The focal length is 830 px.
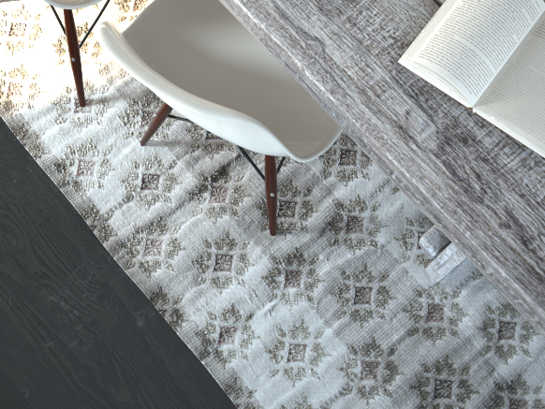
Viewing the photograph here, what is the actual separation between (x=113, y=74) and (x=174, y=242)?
47 centimetres

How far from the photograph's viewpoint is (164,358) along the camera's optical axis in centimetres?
188

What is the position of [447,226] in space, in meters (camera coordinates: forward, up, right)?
(1.20, -0.03, 0.24)

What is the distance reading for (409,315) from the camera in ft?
6.30

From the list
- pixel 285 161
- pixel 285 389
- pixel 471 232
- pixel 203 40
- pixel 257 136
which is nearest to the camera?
pixel 471 232

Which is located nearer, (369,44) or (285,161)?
(369,44)

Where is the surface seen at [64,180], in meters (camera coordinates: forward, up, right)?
(1.98, 0.06, -0.50)

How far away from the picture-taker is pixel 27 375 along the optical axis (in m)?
1.85

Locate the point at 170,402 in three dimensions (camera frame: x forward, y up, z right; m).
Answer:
(1.85, -0.44, -0.23)

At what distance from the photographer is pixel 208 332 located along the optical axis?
1890mm

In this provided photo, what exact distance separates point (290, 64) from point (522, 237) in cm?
41

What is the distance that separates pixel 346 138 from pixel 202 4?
1.79 feet

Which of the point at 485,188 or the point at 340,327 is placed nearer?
the point at 485,188

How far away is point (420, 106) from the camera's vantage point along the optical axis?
1225 millimetres

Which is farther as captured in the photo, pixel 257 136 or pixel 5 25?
pixel 5 25

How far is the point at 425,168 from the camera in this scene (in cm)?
120

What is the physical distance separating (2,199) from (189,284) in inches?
19.8

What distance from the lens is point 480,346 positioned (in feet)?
6.26

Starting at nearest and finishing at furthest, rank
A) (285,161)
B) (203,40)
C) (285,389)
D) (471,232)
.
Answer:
1. (471,232)
2. (203,40)
3. (285,389)
4. (285,161)

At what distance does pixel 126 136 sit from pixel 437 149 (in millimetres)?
1008

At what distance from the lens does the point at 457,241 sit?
121cm

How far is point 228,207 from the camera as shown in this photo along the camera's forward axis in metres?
1.97

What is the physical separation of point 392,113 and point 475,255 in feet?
0.76
